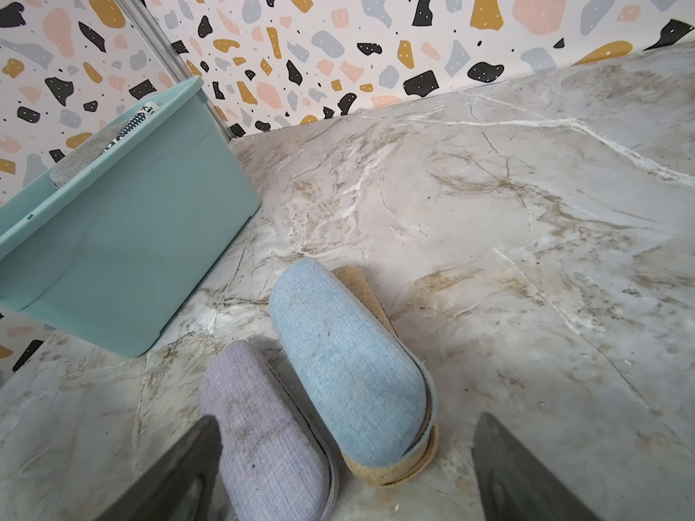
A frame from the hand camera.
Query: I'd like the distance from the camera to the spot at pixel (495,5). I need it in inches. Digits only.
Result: 15.4
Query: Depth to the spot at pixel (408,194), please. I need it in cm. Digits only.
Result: 35.0
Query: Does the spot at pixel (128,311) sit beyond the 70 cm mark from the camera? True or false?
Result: false
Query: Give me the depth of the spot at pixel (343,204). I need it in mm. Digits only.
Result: 393
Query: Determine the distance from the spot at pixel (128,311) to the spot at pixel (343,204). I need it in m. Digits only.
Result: 0.274
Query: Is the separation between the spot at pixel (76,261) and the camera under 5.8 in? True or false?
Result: false
